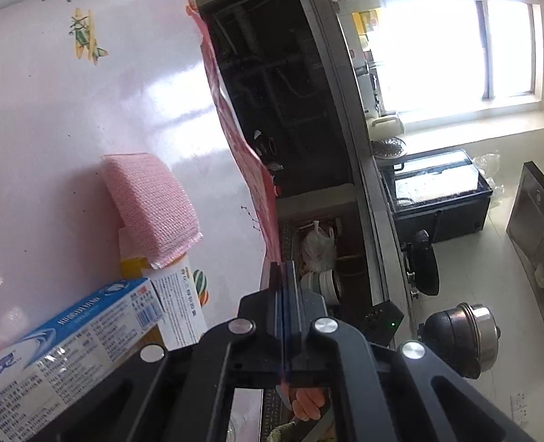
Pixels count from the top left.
[INFO] nearer to lens (pixel (84,33) / pixel (342,17)): Pixel (84,33).
[INFO] viewer distance to pixel (153,45): 0.30 m.
[INFO] camera depth of pixel (404,350): 0.07 m.
[INFO] pixel (88,313) depth (from camera): 0.15 m.
[INFO] pixel (380,166) distance to camera: 1.55 m.
[INFO] 3D distance between pixel (342,17) and pixel (153,45): 1.38 m.
[INFO] dist pixel (88,313) to pixel (445,383): 0.19 m.
